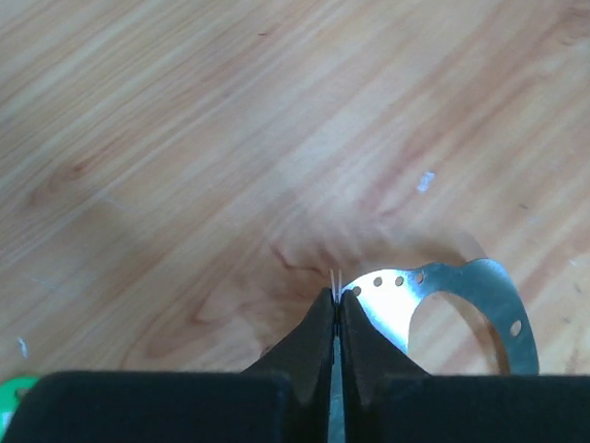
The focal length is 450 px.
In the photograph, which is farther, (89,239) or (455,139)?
(455,139)

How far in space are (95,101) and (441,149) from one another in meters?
0.14

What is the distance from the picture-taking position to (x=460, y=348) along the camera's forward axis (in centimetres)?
21.4

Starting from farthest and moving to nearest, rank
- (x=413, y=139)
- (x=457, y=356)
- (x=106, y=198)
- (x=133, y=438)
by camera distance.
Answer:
(x=457, y=356)
(x=413, y=139)
(x=106, y=198)
(x=133, y=438)

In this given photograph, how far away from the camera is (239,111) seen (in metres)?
0.17

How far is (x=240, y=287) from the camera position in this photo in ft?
0.58

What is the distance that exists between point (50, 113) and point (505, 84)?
7.20 inches

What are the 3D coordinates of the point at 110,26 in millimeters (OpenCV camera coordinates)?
(-59, -63, 152)

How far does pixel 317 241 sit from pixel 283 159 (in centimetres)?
3.6

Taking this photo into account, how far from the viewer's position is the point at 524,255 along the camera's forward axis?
21.6cm

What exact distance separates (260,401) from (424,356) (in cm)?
19.3

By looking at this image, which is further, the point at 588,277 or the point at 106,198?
the point at 588,277

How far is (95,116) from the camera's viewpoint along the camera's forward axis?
15.5cm

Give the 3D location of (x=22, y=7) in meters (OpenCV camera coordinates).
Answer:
(-0.082, -0.065, 0.145)

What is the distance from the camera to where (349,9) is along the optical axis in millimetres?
172

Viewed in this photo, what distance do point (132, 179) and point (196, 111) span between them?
33 mm

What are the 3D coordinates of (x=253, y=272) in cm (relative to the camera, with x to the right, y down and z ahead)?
(-1.6, 2.0, 17.8)

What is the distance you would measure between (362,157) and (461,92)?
5.5cm

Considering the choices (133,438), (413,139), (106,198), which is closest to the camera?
(133,438)

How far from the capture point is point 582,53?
0.676 feet

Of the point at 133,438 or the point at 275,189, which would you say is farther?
the point at 275,189

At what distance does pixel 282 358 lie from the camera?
0.09 metres

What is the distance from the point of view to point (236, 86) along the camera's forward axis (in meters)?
0.17
